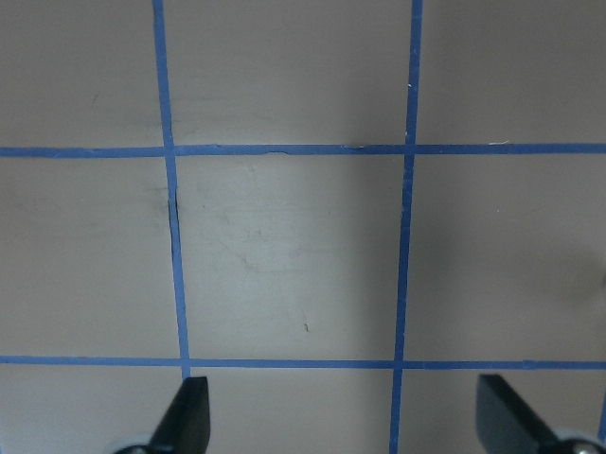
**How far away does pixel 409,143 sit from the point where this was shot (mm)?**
That's 432 millimeters.

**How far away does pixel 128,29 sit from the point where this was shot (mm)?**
That's 413 millimeters.

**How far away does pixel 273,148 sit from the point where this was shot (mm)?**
That's 436 millimeters.

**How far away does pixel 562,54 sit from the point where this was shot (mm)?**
That's 409 millimeters.

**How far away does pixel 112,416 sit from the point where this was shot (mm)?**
That's 516 millimeters.

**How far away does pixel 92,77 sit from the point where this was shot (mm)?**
That's 424 millimeters.

